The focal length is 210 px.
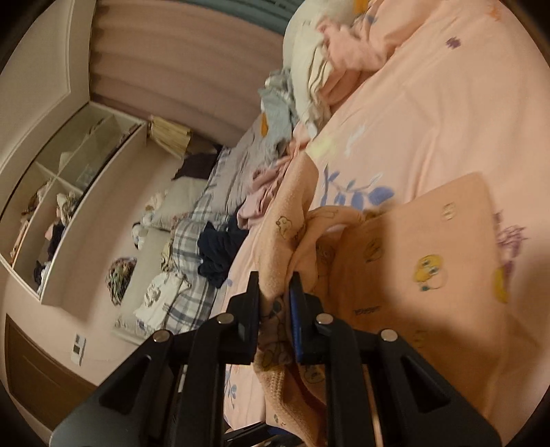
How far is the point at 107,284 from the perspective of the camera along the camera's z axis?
39.68 inches

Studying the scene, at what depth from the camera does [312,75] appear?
0.345 metres

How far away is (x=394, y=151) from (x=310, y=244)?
0.184 m

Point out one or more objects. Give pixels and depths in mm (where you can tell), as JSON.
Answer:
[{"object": "plaid blanket", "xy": [193, 240]}, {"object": "garment", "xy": [412, 268], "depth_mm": 130}]

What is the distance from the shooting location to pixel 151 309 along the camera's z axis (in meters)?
0.766

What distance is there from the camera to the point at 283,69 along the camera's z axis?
562 millimetres

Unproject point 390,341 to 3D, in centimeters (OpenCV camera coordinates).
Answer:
(4.3, 4.4, 6.0)

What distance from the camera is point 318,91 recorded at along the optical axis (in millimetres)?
375

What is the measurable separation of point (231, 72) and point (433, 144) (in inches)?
55.35

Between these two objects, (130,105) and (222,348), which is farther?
(130,105)

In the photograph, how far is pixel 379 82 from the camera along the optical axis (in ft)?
0.916

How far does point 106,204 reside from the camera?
1.266 m

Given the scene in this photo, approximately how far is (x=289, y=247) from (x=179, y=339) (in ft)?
0.262

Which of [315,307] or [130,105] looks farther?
[130,105]

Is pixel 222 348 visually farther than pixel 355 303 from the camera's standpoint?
No

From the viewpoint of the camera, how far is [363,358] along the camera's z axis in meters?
0.062

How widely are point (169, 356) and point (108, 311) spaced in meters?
1.586

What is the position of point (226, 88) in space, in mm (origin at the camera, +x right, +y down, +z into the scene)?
(-343, -945, 1228)
